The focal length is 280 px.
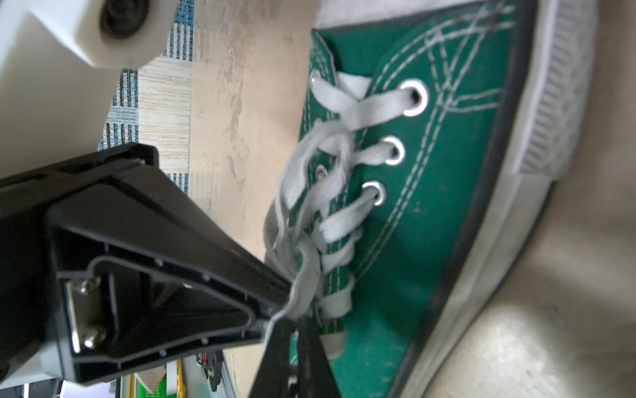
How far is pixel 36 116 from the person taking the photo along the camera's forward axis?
3.13 inches

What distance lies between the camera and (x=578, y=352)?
0.284 ft

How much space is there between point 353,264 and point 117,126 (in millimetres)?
677

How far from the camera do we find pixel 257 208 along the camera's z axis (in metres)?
0.28

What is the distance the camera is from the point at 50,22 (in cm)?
6.1

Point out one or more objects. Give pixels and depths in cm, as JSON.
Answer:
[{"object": "shoe", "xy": [441, 209], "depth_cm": 8.4}]

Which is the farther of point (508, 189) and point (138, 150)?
point (138, 150)

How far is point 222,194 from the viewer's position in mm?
389

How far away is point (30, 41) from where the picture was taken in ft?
0.21

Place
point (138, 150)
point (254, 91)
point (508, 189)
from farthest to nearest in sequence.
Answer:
1. point (254, 91)
2. point (138, 150)
3. point (508, 189)

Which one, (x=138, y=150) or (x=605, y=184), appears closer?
(x=605, y=184)

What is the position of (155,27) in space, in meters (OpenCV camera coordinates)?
(-0.053, -0.052, 0.083)

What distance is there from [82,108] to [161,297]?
0.08 m

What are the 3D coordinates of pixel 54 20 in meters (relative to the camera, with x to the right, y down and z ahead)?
(-0.064, -0.040, 0.060)

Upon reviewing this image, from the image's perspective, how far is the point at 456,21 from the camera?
0.07 m

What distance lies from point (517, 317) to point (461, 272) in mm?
29

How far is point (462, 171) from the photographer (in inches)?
3.08

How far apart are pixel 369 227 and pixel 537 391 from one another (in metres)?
0.07
